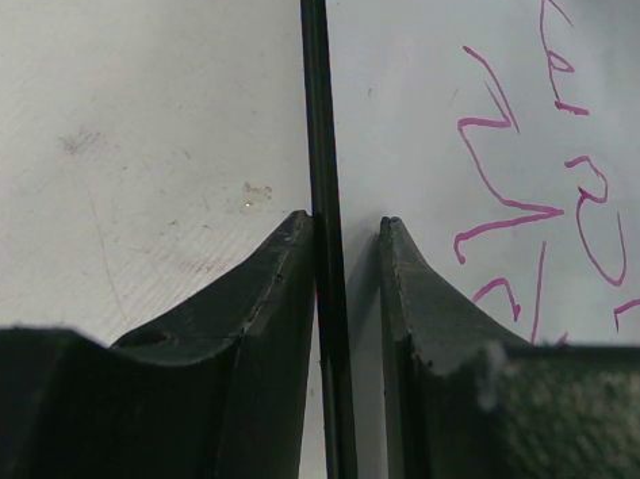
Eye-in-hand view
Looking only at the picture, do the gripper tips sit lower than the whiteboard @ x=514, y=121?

yes

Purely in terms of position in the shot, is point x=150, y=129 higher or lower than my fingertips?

higher

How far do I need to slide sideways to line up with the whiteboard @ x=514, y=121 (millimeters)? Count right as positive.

56

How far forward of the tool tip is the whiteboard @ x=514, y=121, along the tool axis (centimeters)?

5.9

